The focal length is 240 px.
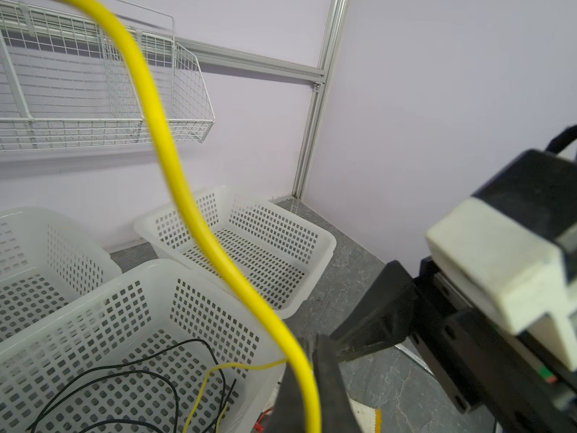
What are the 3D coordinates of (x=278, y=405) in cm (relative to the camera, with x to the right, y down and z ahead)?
(-0.2, 4.6, 6.4)

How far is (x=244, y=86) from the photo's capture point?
0.610 metres

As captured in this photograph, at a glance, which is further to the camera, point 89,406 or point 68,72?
point 68,72

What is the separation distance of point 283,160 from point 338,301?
47.8cm

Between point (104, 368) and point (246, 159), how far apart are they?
1.734 feet

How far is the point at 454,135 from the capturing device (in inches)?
21.55

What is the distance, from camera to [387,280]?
15.0cm

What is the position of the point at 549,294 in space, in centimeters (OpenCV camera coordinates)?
(7.1, 2.0, 6.2)

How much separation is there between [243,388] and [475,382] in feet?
1.097

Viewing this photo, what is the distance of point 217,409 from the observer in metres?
0.353

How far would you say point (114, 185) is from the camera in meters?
0.532

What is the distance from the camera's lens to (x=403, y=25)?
0.568 metres

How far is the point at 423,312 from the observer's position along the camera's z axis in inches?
6.04

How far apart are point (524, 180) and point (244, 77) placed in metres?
0.639

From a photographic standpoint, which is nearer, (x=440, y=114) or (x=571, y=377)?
(x=571, y=377)

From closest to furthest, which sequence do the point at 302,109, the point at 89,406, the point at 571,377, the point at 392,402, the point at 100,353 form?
the point at 571,377 → the point at 89,406 → the point at 100,353 → the point at 392,402 → the point at 302,109

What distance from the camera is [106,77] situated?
42.7 cm
